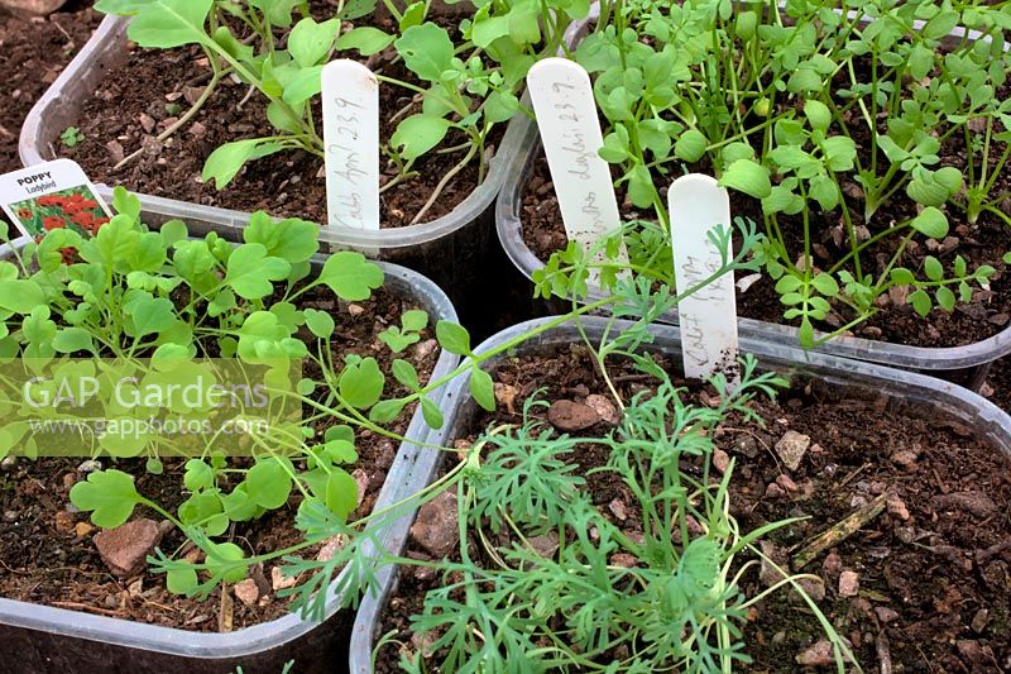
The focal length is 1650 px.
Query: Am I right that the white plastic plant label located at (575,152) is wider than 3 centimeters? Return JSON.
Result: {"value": false}
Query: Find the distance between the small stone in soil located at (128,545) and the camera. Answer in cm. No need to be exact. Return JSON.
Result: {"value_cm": 44}
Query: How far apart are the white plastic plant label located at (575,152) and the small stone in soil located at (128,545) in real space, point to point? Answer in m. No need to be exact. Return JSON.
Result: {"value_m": 0.16}
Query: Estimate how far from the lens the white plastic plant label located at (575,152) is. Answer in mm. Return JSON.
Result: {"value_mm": 453}
